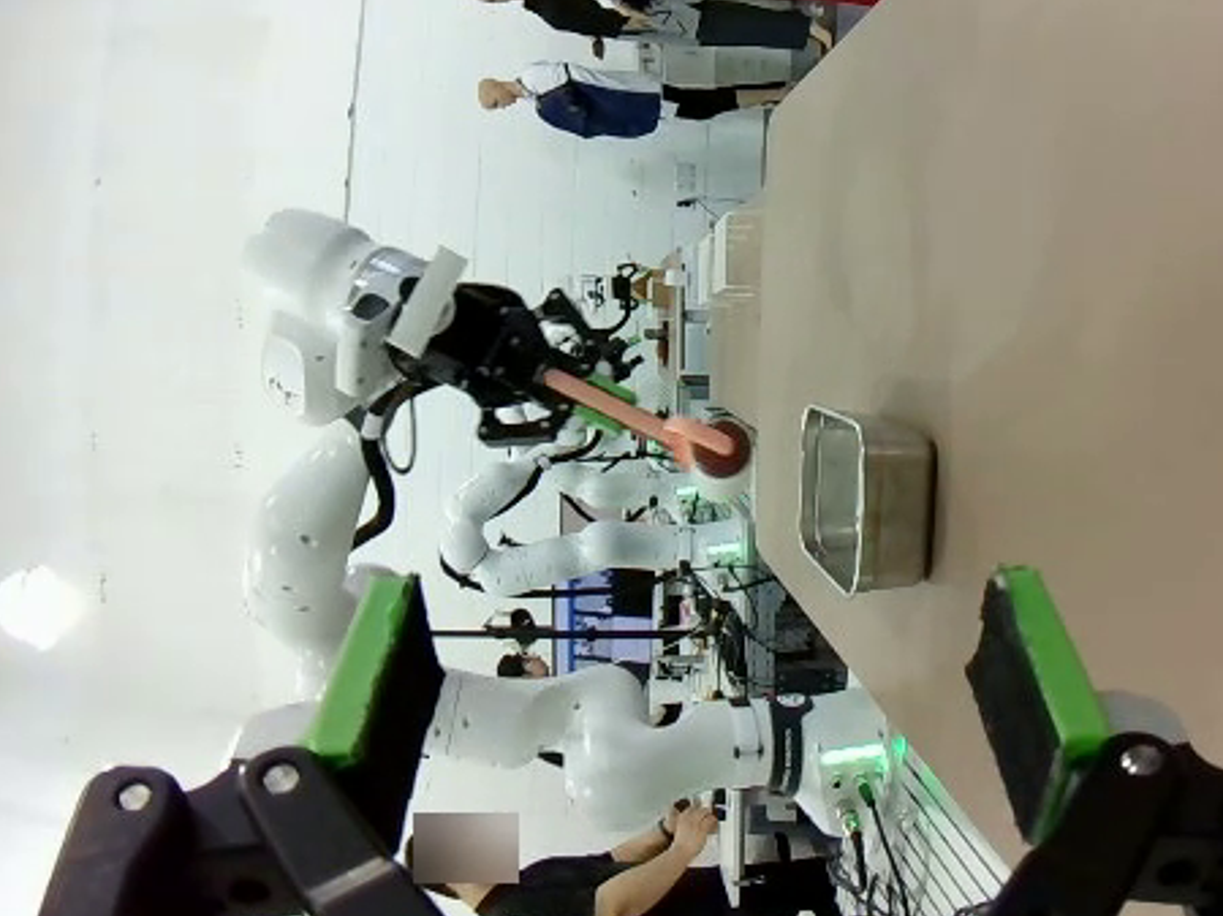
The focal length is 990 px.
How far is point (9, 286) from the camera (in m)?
3.863
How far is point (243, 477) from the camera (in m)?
4.149
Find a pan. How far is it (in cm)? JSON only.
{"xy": [868, 501], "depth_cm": 64.2}
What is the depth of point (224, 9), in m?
4.223
